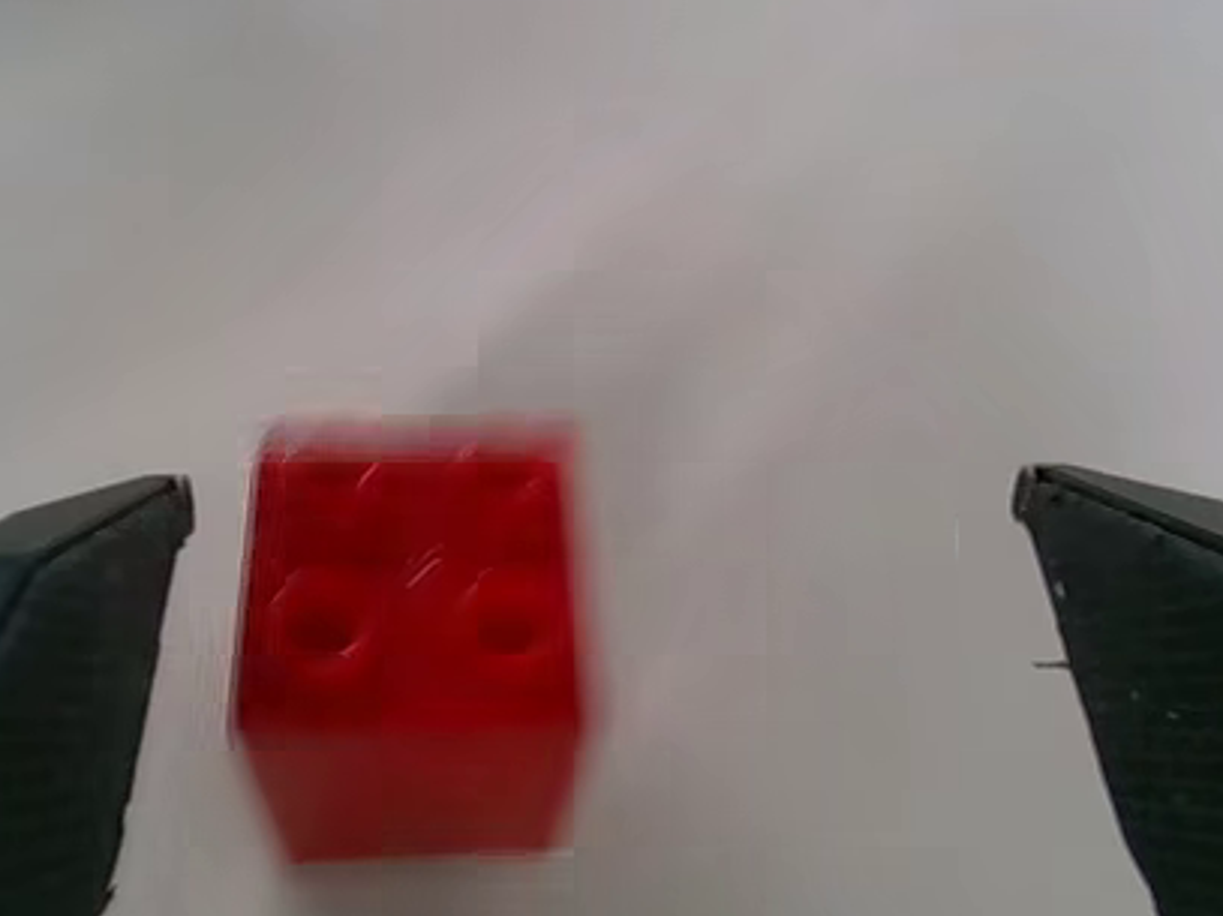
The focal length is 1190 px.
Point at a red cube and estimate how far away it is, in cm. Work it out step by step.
Pixel: (413, 635)
Endpoints: (237, 646), (580, 642)
Apparent span = sqrt((580 - 237)^2 + (646 - 642)^2) = 343 px
Physical span ≈ 3.0 cm
Distance from the camera = focal length * physical span / apparent span = 1190 * 3.0 / 343 = 10.4 cm
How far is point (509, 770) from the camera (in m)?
0.108
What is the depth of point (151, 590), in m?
0.093
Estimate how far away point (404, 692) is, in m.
0.101
